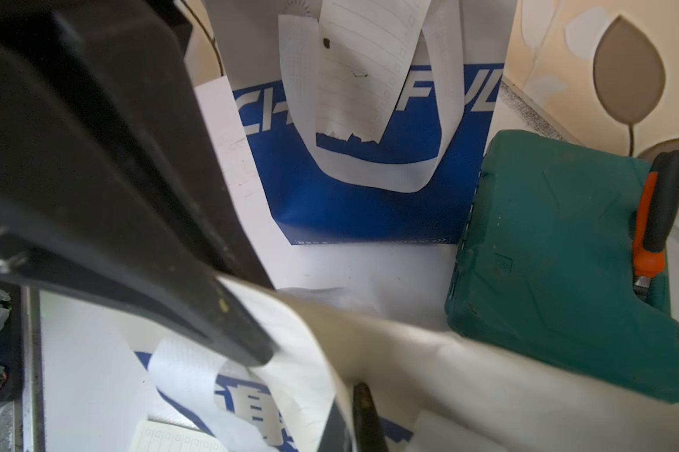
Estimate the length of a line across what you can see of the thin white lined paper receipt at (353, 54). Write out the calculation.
Physical span ≈ 6.2 cm
Opposite edges: (320, 48), (409, 65)
Span in the image = √((409 − 320)² + (65 − 48)²) = 91 px
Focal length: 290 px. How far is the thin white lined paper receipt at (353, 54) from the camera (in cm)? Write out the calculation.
Distance from the camera = focal length × physical span ÷ span in the image = 290 × 6.2 ÷ 91 = 19.8 cm
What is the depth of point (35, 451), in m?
0.293
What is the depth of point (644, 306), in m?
0.259
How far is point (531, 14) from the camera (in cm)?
41.6
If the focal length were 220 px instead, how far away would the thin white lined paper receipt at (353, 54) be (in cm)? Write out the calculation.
Distance from the camera = focal length × physical span ÷ span in the image = 220 × 6.2 ÷ 91 = 15.0 cm
